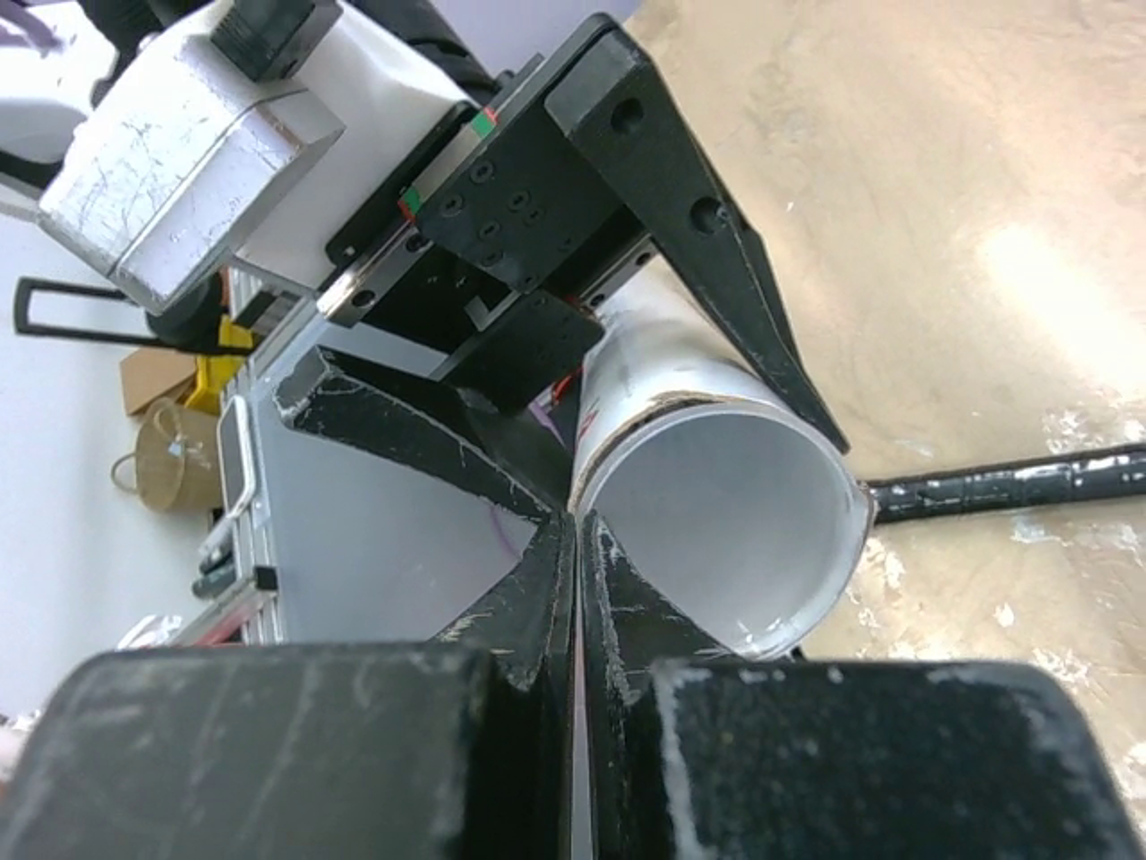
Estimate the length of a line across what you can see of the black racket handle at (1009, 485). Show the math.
Real size: about 2.2 cm
Edges: (1006, 463), (1012, 507)
Apparent size = sqrt((1012 - 1006)^2 + (507 - 463)^2) = 44 px
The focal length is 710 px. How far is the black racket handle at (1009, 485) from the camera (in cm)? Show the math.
Distance = focal length * real size / apparent size = 710 * 2.2 / 44 = 35.5 cm
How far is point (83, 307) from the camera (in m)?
2.038
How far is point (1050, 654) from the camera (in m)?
0.345
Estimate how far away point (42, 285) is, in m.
1.897
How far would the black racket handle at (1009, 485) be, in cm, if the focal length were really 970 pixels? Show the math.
Distance = focal length * real size / apparent size = 970 * 2.2 / 44 = 48.5 cm
